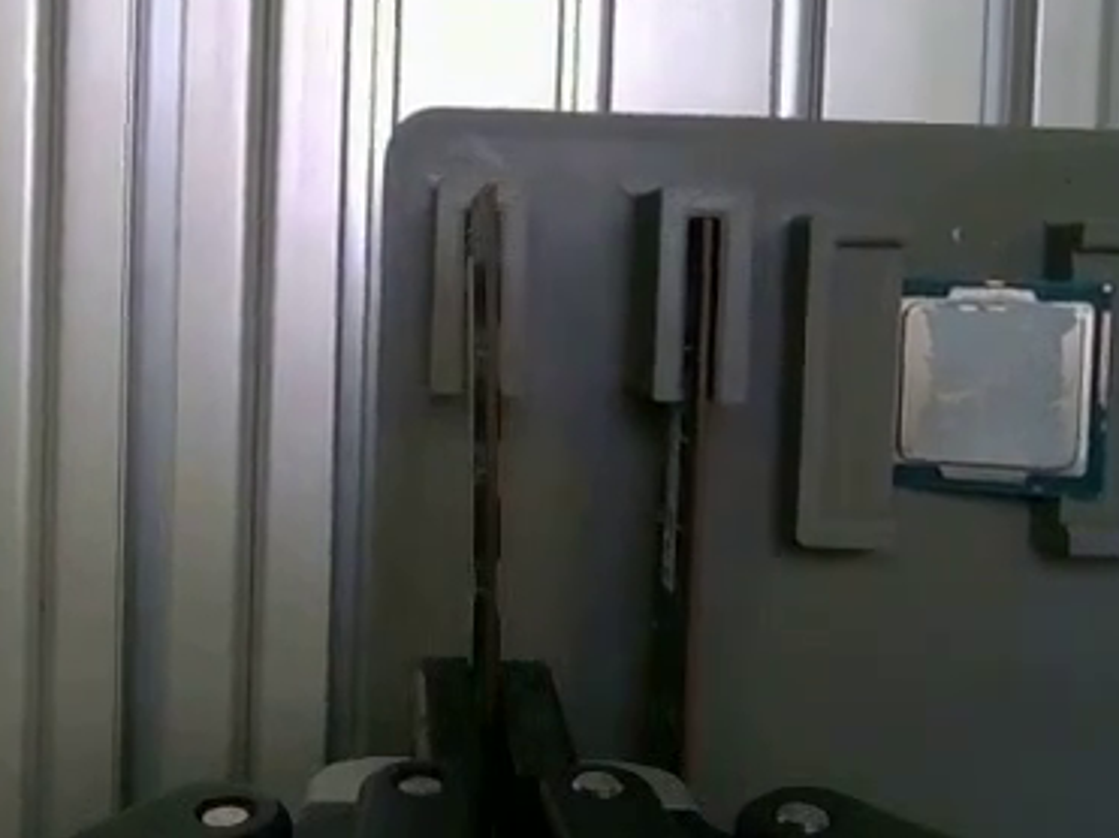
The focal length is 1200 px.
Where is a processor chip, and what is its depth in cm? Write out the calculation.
Position in the image: (1002, 363)
Opposite edges: (999, 489), (1005, 284)
Apparent size = √((1005 − 999)² + (489 − 284)²) = 205 px
Actual size ≈ 3.5 cm
Depth = focal length × actual size ÷ apparent size = 1200 × 3.5 ÷ 205 = 20.5 cm
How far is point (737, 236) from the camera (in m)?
0.190
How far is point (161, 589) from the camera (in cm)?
22.1
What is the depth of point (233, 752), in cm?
22.1
